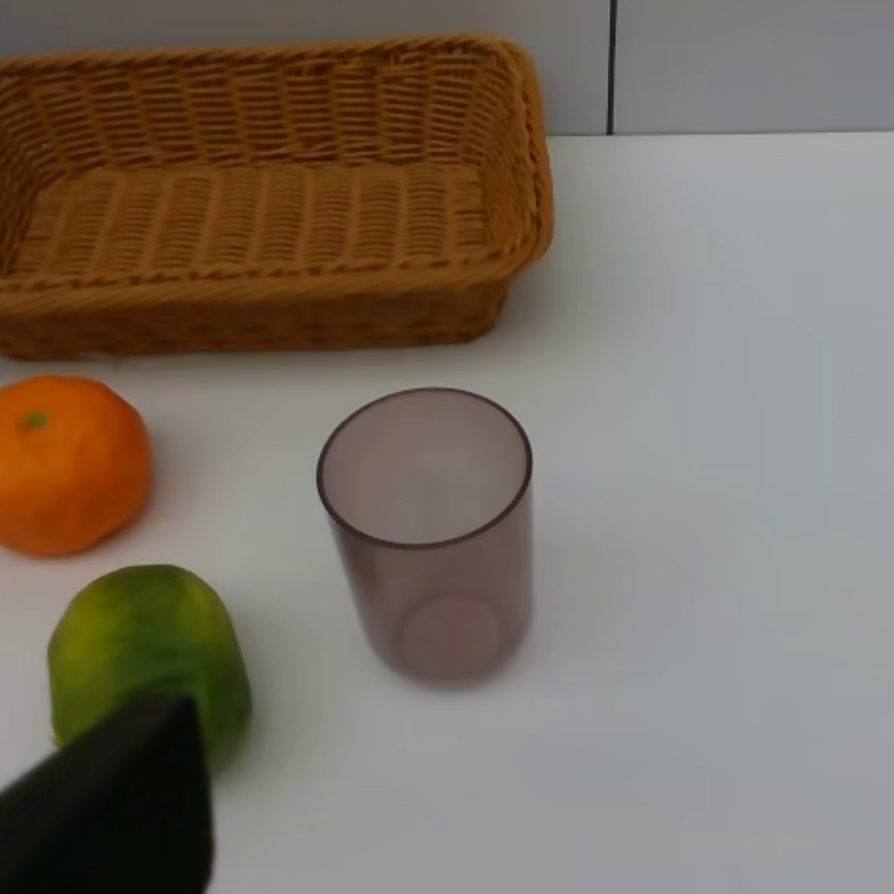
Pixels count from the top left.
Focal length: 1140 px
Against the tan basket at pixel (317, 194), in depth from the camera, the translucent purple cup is closer.
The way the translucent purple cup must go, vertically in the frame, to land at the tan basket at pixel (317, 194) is up.
